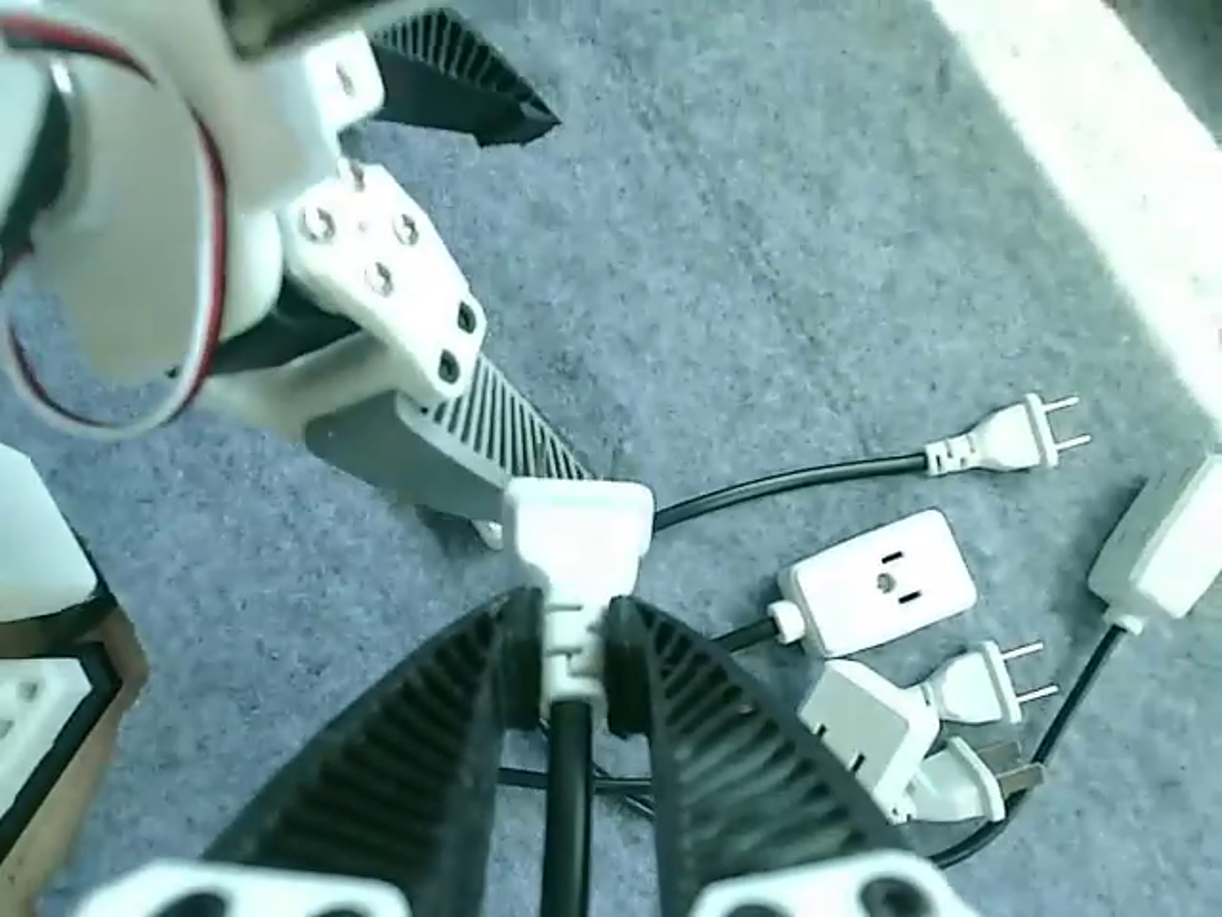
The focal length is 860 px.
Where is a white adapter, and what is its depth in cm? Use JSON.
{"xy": [1163, 547], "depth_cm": 25.7}
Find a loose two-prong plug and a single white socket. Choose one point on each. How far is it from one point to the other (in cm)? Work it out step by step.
Loose two-prong plug: pixel (995, 444), depth ≈ 27.3 cm
Single white socket: pixel (869, 581), depth ≈ 24.5 cm
Offset in the image plane ≈ 6.2 cm
Depth offset = 27.3 - 24.5 = 2.8 cm
Distance = √(offset in the image plane² + depth offset²) = √(6.2² + 2.8²) = 6.8 cm
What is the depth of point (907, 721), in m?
0.217
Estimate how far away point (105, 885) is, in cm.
21.6
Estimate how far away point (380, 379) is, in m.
0.136
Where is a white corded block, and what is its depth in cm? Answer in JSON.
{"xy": [575, 547], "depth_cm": 12.9}
